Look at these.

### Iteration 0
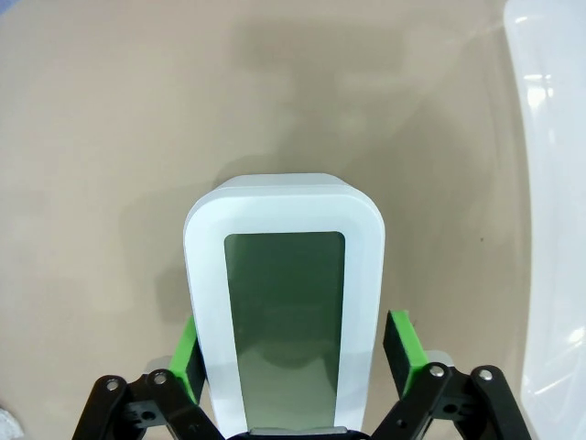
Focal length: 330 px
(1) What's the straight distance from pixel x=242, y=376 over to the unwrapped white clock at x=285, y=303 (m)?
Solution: It comes to 0.040m.
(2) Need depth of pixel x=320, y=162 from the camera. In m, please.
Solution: I'd estimate 0.148m.
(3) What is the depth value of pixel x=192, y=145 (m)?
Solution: 0.143m, roughly.

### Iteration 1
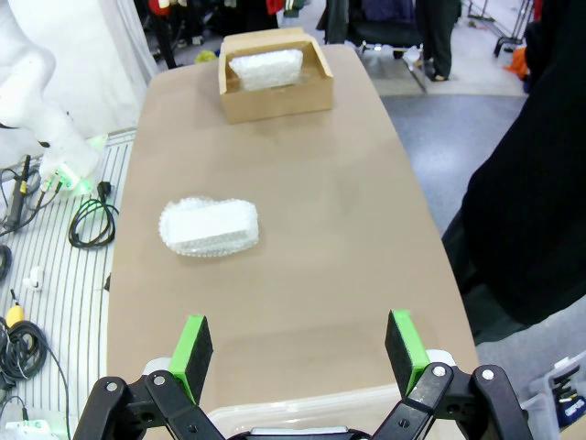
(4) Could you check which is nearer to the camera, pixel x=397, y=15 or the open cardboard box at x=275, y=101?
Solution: The nearer one is the open cardboard box at x=275, y=101.
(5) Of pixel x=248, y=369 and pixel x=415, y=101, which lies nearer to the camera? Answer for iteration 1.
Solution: Pixel x=248, y=369 is nearer the lens.

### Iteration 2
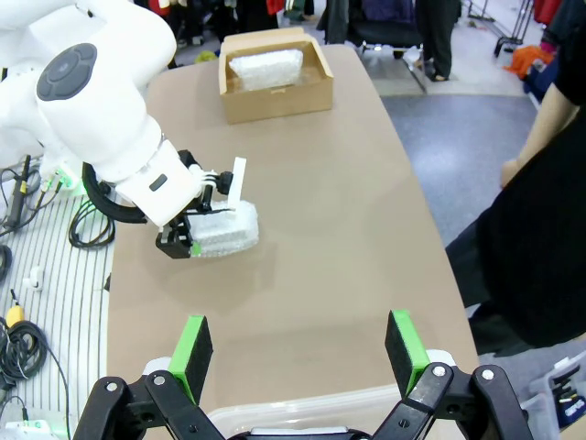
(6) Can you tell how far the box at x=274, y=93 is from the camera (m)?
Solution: Roughly 0.670m.
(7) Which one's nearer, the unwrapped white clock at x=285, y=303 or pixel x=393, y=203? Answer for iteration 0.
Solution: The unwrapped white clock at x=285, y=303 is in front.
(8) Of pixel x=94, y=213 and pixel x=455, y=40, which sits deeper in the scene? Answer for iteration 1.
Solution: Probably pixel x=455, y=40.
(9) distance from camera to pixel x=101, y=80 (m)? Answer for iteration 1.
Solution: Roughly 1.596m.
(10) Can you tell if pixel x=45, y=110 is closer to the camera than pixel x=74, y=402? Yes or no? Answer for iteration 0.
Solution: Yes
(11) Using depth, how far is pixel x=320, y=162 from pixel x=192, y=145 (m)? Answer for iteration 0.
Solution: About 0.058m.
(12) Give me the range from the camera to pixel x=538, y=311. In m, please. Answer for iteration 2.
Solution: The camera is 0.511m from pixel x=538, y=311.
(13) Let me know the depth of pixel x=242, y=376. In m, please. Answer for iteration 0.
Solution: Its depth is about 0.126m.
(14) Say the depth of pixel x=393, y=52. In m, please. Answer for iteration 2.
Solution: Roughly 2.371m.
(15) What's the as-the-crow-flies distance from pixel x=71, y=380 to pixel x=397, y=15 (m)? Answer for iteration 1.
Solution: It comes to 2.618m.
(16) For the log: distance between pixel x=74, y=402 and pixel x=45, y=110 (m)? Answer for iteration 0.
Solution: Somewhere around 0.204m.
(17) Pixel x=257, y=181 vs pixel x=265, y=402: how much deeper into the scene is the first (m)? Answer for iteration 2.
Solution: Around 0.201m, I think.
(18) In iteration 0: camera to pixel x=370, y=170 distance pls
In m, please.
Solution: It's about 0.150m away.
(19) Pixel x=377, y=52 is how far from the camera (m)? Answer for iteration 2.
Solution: Somewhere near 2.432m.
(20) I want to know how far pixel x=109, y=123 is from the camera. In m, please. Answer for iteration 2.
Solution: Close to 0.259m.
